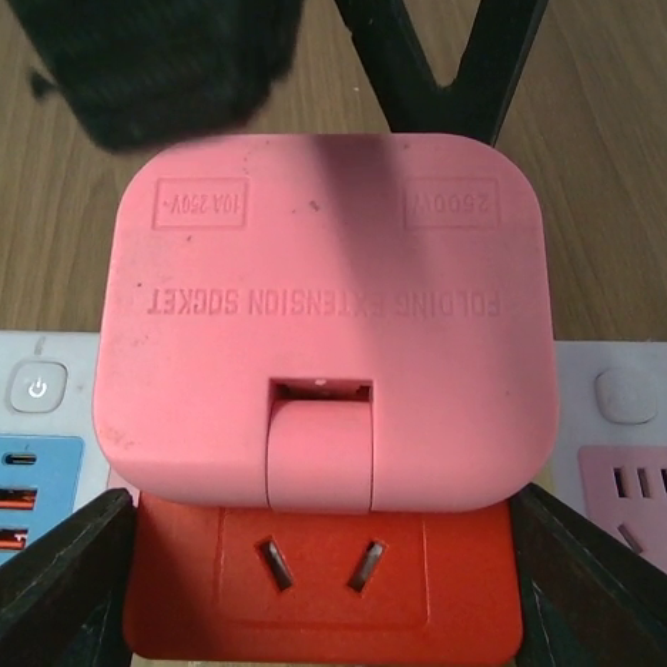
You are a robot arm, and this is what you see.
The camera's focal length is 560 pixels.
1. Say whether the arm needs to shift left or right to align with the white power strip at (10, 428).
left
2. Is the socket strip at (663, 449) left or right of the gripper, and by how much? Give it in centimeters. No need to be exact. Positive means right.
+9
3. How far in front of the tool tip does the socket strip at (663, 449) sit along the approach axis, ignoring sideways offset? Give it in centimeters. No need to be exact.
5
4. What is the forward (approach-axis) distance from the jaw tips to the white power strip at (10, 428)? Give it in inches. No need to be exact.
2
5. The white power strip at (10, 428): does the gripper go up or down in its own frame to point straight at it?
down
